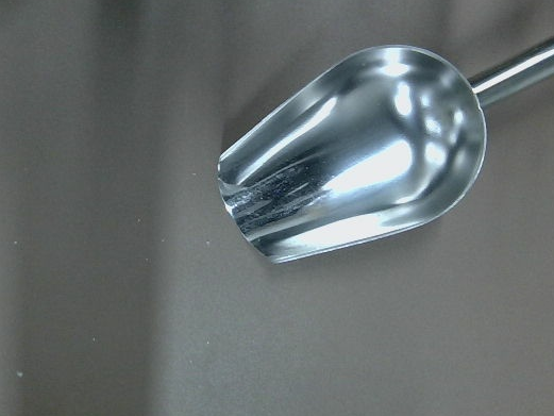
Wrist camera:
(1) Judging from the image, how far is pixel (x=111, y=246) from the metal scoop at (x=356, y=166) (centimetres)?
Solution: 15.2
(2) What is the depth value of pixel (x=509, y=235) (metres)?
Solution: 0.304
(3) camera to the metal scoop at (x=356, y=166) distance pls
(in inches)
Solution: 10.7
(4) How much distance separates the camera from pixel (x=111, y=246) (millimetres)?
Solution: 294
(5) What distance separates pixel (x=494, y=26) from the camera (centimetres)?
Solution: 28.6
